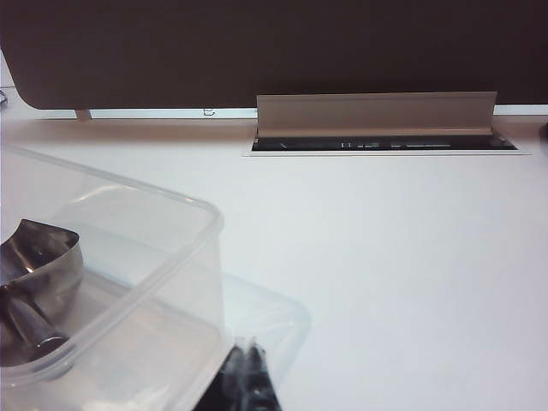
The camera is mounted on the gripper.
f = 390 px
1. Fingertips to the scoop, what's the distance?
260 millimetres.
